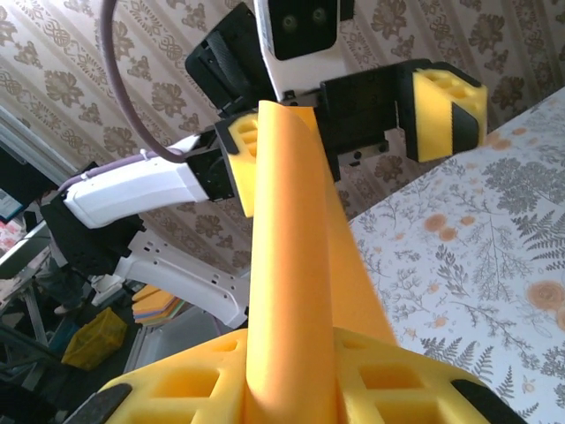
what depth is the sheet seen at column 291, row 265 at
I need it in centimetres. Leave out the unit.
7.4
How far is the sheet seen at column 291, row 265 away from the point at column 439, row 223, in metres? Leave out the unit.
0.595
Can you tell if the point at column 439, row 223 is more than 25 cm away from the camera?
Yes.
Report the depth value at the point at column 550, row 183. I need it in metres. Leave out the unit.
0.522
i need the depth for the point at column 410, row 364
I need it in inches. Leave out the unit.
2.7
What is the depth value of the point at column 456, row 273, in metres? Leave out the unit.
0.515
